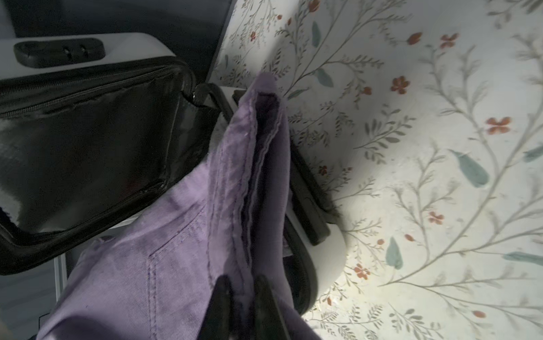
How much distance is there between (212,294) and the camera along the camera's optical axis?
79 millimetres

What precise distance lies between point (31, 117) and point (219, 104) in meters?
0.21

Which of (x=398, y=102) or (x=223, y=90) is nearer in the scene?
(x=398, y=102)

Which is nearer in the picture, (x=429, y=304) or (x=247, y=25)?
(x=429, y=304)

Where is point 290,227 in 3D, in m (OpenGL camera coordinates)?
(0.018, -0.057, -0.248)

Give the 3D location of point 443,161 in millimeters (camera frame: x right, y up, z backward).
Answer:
(154, 9, -228)

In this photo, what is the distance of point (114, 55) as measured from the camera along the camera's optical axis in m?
0.26

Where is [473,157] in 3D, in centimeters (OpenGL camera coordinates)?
(16.7, 1.1, -21.3)

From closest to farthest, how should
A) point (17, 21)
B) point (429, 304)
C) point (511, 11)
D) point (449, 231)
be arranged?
point (511, 11) → point (449, 231) → point (429, 304) → point (17, 21)

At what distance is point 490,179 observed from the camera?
0.21 meters

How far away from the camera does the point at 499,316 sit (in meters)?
0.22

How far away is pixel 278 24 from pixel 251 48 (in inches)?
2.75

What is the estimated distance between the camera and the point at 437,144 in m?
0.23

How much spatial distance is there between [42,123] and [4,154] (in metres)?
0.06

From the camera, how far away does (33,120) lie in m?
0.22

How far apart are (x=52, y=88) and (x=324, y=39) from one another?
31.6cm

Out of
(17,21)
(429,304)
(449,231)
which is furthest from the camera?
(17,21)

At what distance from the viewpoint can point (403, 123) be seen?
246 mm

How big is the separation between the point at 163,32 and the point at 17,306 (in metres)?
0.86

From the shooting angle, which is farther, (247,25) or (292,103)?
(247,25)

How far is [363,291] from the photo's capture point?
1.011 feet

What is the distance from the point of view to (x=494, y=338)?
0.22 meters

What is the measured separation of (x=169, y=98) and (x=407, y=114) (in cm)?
33.2
